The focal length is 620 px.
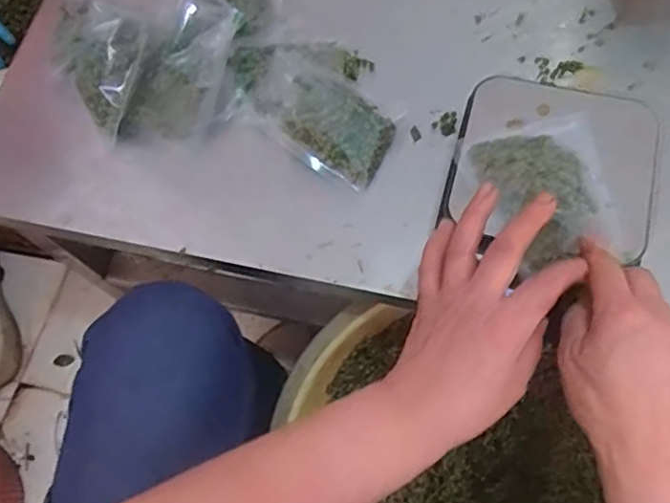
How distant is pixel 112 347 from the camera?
452mm

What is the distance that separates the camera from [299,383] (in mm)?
578

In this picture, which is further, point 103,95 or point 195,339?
point 103,95

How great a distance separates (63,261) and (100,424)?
0.720 meters

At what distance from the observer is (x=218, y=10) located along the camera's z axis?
0.589m

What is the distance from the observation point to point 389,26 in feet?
2.043

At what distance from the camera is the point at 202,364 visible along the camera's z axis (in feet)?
1.455

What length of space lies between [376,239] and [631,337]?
0.715 feet

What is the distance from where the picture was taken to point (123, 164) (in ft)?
1.895

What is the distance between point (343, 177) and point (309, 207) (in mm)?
40

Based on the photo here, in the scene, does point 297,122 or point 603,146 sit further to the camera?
point 297,122

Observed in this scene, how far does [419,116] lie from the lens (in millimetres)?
574

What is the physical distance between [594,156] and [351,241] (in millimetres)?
200

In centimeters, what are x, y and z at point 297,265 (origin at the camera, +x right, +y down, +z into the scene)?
(-3.1, 1.1, 51.8)

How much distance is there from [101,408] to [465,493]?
389 millimetres

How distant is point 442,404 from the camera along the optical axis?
35.8cm

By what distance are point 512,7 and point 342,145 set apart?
0.789 feet

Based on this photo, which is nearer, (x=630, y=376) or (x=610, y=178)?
(x=630, y=376)

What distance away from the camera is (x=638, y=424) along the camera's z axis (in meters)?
0.351

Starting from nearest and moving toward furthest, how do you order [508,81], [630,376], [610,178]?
[630,376]
[610,178]
[508,81]

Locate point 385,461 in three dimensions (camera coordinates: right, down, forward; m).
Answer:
(0.029, 0.119, 0.354)

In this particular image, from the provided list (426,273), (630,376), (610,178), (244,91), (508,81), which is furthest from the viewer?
(244,91)

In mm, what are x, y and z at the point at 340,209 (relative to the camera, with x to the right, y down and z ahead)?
(5, -36, 534)
